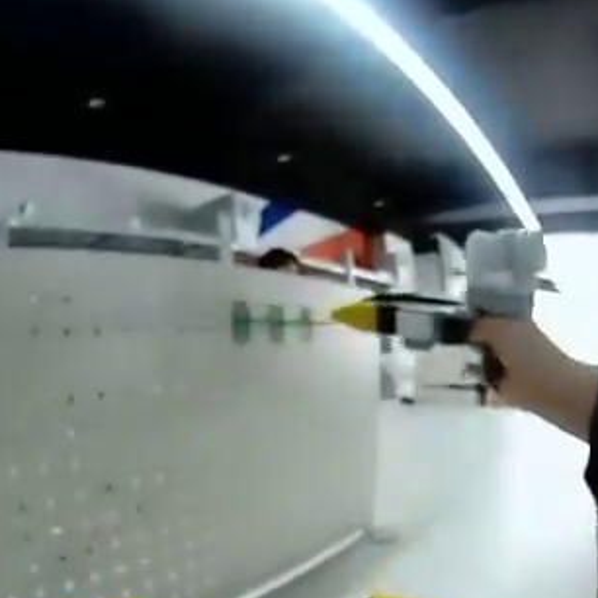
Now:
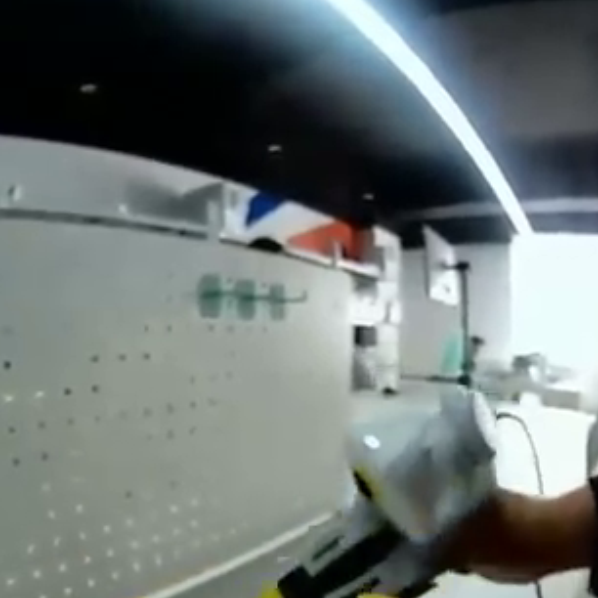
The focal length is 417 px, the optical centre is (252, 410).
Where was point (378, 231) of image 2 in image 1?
[389, 237]
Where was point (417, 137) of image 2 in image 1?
[424, 140]
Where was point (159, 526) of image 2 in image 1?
[180, 554]
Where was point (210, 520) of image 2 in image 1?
[231, 545]
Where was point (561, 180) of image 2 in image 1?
[569, 179]
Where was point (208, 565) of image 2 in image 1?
[230, 589]
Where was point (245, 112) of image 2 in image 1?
[252, 122]
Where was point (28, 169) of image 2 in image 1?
[39, 185]
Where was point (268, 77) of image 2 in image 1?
[274, 86]
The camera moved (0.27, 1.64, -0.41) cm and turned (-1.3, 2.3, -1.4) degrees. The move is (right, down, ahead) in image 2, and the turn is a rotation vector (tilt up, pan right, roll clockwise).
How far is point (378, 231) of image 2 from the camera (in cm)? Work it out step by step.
Same point in image 1: (389, 237)
Lens distortion: too large to triangulate
Depth ≈ 455.2 cm
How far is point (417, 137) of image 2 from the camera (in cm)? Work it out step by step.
Same point in image 1: (424, 140)
Lens distortion: too large to triangulate
Depth ≈ 287.2 cm
